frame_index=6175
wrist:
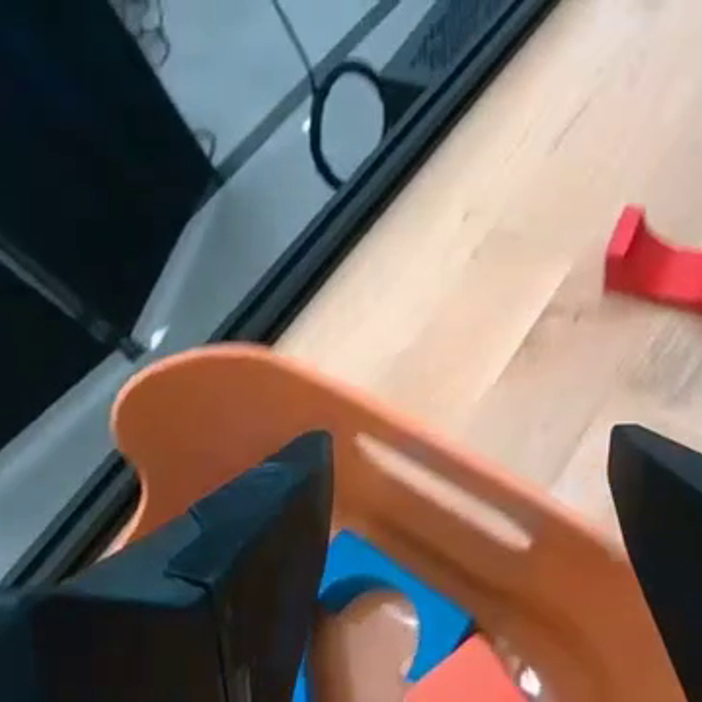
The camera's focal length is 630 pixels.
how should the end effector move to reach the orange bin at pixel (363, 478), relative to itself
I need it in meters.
0.026 left / 0.058 down / 0.093 forward
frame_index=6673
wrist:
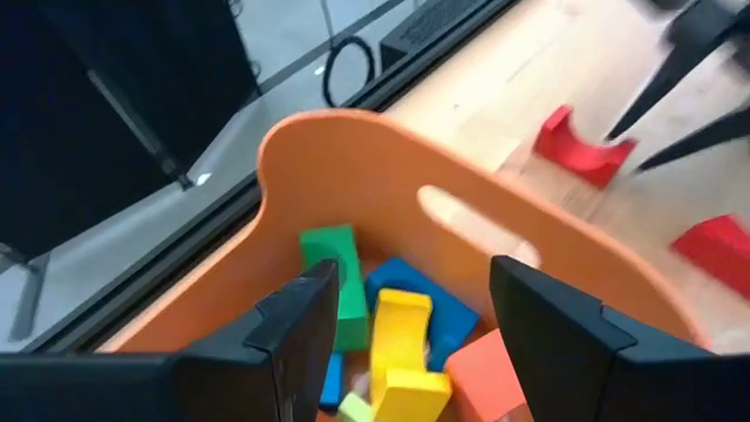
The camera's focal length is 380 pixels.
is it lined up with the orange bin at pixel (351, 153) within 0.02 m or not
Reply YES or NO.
NO
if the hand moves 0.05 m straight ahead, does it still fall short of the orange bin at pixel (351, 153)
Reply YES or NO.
YES
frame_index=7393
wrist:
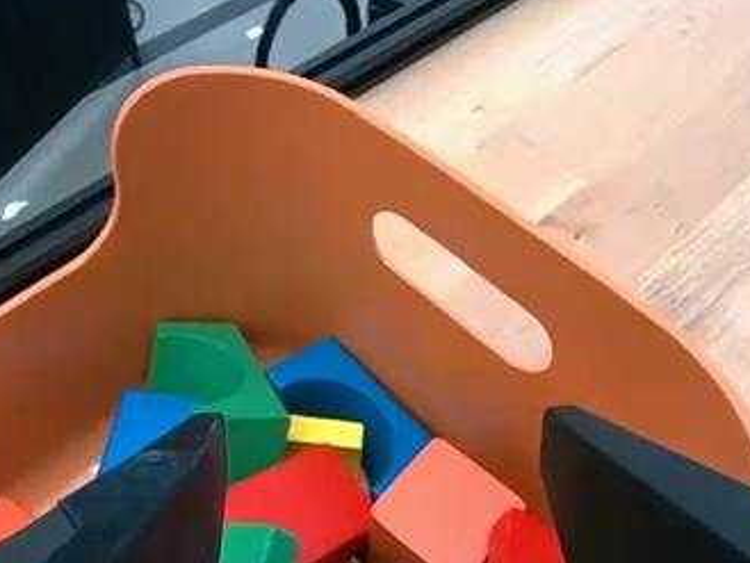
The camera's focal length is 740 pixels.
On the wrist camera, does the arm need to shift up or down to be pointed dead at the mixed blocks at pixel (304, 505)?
down
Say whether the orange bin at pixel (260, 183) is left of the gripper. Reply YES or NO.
YES
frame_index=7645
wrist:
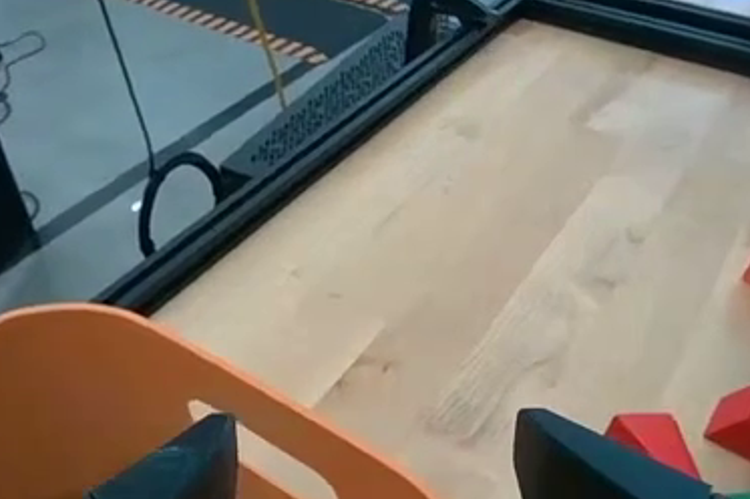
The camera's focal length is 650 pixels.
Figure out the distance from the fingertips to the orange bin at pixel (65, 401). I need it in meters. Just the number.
0.156
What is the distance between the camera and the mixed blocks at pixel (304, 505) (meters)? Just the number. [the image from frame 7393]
0.203
